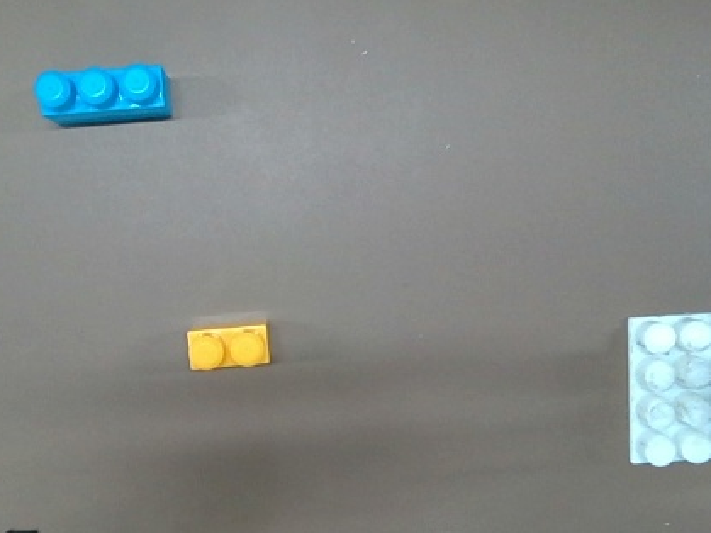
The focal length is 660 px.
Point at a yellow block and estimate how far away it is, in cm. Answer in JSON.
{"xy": [228, 347], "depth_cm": 51.4}
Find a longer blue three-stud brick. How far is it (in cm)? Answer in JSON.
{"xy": [95, 95], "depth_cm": 48.5}
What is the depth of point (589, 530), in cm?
57.1
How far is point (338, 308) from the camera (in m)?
0.548
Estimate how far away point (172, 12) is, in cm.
52.2
